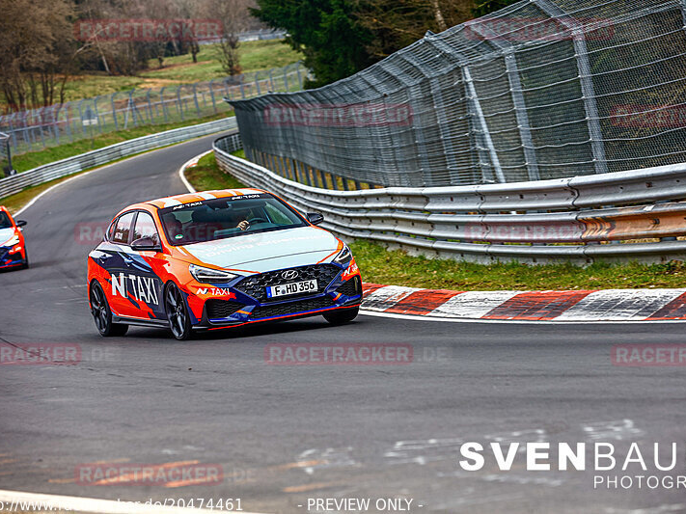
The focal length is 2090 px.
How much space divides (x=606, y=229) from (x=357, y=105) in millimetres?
14270

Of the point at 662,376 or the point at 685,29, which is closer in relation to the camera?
the point at 662,376

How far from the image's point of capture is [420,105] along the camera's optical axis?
30304 millimetres

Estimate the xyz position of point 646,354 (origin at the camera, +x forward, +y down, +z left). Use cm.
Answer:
(1370, 64, -200)

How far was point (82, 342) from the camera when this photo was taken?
23.4 metres

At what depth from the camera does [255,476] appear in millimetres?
9816

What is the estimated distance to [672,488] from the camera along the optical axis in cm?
849

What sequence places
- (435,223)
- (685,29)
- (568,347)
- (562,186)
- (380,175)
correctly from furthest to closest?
(380,175), (435,223), (562,186), (685,29), (568,347)

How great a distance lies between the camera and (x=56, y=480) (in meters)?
10.7

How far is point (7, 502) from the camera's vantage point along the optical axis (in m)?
10.1

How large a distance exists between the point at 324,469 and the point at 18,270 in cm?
3952

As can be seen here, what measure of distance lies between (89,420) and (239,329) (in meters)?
8.39

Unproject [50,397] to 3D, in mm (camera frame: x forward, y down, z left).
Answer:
(15674, 1056, 2191)

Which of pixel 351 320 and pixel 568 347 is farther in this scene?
pixel 351 320

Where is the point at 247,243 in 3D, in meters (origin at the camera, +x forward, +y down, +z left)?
(20.93, -0.14, 0.96)

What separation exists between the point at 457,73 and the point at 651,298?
9.79 metres

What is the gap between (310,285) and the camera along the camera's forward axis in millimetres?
19831

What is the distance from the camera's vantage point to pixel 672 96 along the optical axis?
19.9 metres

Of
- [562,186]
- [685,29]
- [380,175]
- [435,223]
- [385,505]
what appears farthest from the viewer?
[380,175]

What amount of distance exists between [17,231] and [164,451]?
39.2 m

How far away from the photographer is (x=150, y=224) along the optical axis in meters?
22.7

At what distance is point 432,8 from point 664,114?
47.3m
